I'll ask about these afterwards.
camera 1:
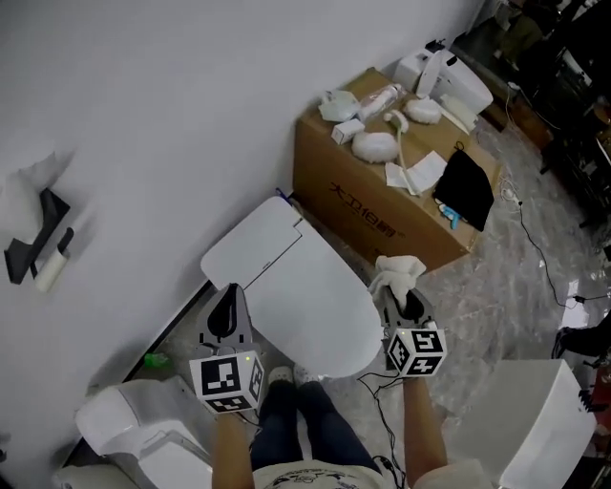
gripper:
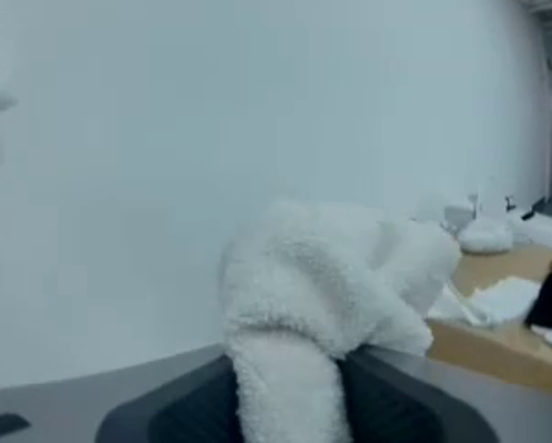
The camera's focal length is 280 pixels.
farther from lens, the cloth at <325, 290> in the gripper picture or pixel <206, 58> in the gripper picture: pixel <206, 58> in the gripper picture
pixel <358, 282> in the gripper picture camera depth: 4 inches
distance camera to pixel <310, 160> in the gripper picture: 31 inches
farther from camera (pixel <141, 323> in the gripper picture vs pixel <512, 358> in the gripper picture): pixel <141, 323> in the gripper picture
